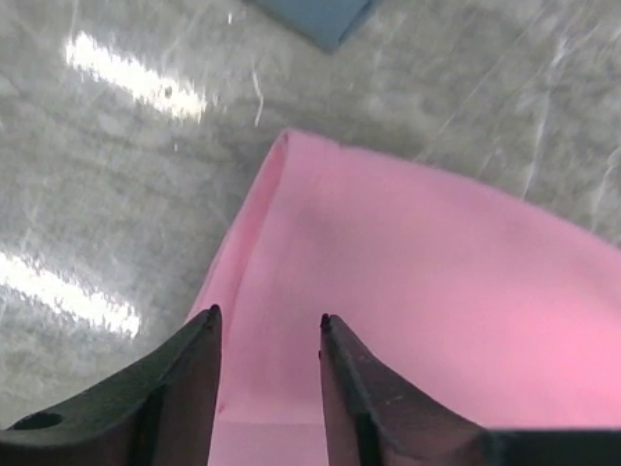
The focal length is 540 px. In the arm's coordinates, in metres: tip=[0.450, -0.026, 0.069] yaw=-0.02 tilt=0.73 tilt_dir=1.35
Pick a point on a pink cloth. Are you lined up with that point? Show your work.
Pink cloth: at (517, 318)
Where the gripper would land if lowered vertically: (253, 285)
Gap right in the picture ≈ 0.103 m
Gap up in the picture ≈ -0.015 m
Picture right, in the arm's axes = (cos(yaw), sin(yaw)) = (cos(-0.02), sin(-0.02)) = (1.000, -0.020)
Picture up, in the arm's axes = (-sin(yaw), cos(yaw)) = (0.020, 1.000)
Move = gap right × picture right + gap up × picture up = 0.103 × (1.000, -0.020) + (-0.015) × (0.020, 1.000) = (0.103, -0.017) m
Goal = tip + move = (0.450, -0.026) + (0.103, -0.017) = (0.553, -0.043) m
Distance to move = √(0.103² + (-0.017)²) = 0.104 m
Lined up (within 0.02 m)? 0.104 ≥ 0.02, so no
